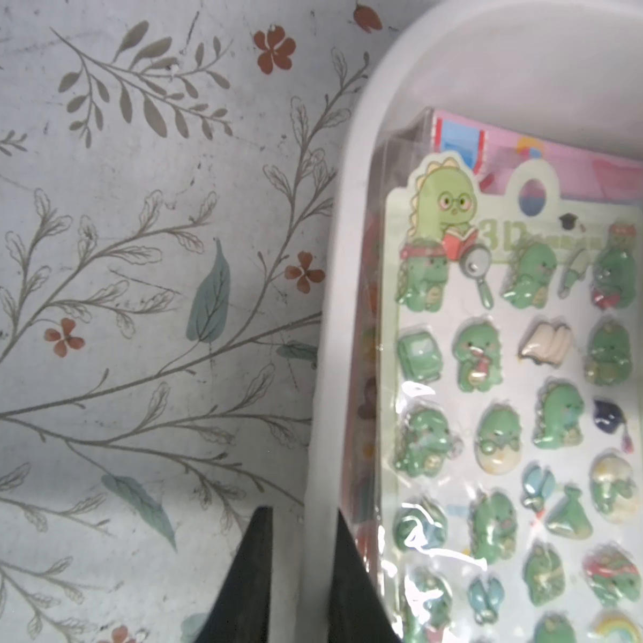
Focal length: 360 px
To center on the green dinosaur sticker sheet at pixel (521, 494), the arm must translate right.
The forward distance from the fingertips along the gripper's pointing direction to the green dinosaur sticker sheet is 1 cm.
